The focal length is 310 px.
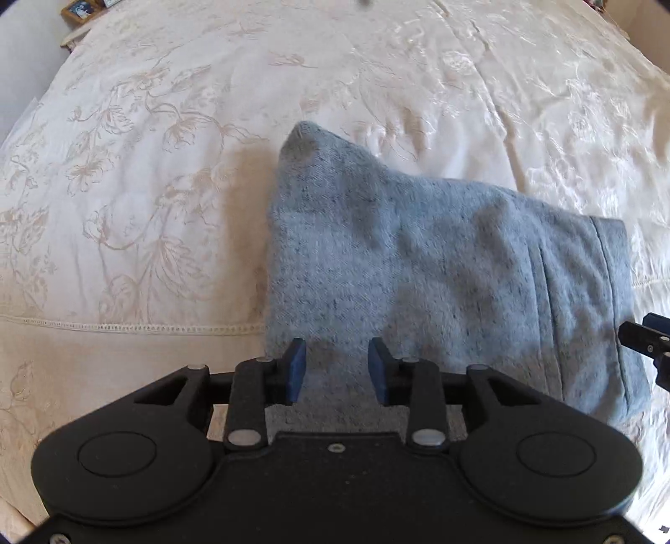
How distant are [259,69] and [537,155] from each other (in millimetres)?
340

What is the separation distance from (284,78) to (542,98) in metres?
0.333

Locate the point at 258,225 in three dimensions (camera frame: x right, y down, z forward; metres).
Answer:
(-0.065, -0.033, 0.225)

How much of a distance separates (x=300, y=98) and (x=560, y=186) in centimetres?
28.9

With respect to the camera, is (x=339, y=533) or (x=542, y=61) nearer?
(x=339, y=533)

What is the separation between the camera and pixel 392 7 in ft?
1.249

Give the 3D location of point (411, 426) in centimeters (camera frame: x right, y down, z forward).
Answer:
(1.5, 3.6, 6.3)

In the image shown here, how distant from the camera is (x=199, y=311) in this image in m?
0.201

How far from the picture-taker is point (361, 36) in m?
0.341

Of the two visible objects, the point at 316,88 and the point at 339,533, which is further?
the point at 316,88

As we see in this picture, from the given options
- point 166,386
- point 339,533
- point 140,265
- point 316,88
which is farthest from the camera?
point 316,88

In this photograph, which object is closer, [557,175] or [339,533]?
[339,533]

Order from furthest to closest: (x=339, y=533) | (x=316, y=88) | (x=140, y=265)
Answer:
(x=316, y=88)
(x=140, y=265)
(x=339, y=533)

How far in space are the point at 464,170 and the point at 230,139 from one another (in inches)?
8.80

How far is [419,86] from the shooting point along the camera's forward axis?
30.3 cm

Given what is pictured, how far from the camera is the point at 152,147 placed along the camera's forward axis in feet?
0.878

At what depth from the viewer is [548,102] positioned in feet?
0.983

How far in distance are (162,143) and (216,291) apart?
0.193 metres

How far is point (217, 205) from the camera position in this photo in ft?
0.760

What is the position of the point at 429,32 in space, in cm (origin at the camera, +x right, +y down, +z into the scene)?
(12.4, -35.3, 34.6)

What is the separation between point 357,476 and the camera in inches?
1.92

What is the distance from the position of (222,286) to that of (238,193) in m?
0.079

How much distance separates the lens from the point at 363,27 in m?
0.352
